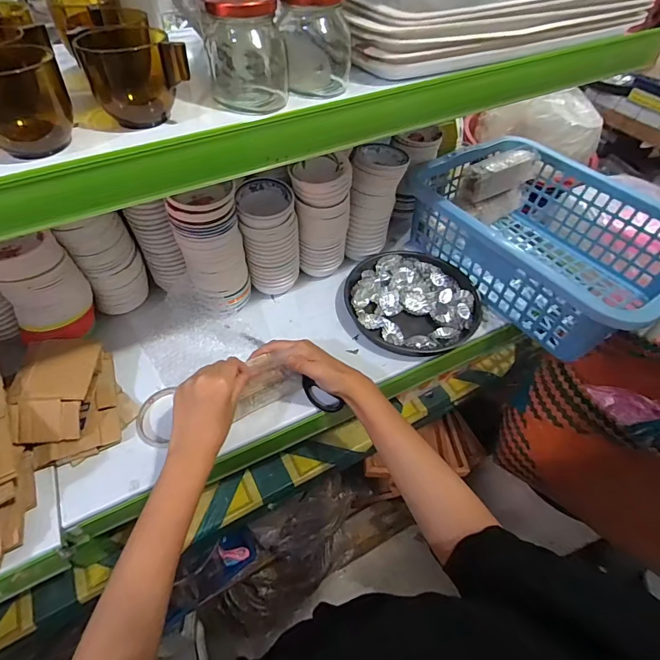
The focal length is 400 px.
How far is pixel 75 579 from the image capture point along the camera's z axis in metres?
0.54

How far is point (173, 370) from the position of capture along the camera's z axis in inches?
23.08

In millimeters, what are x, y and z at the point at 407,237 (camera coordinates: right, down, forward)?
(150, -185, 791)

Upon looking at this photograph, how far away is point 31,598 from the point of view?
51.8 cm

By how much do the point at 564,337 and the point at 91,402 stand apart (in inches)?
26.23

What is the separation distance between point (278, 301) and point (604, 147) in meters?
2.20

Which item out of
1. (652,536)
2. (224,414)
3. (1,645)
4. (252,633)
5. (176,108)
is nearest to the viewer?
(176,108)

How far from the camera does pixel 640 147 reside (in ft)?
6.20

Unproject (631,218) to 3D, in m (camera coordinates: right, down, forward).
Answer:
(0.511, -0.193, 0.713)

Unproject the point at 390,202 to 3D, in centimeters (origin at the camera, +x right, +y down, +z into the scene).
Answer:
(10.0, -21.8, 67.9)

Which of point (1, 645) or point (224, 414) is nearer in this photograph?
point (224, 414)

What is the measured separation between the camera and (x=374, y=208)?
2.172 feet

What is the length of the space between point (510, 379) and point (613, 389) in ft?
0.57

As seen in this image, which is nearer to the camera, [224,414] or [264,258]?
[224,414]

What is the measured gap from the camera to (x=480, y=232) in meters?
0.61

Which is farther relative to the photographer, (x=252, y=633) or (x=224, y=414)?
(x=252, y=633)

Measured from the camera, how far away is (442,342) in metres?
0.63

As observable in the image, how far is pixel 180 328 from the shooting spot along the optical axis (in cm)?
61.8

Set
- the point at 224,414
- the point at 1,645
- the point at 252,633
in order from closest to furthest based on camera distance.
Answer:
the point at 224,414
the point at 1,645
the point at 252,633

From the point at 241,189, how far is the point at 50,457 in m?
0.43

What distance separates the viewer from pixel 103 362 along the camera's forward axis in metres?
0.55

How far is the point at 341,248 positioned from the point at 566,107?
0.78 metres

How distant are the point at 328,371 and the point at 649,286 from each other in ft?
1.97
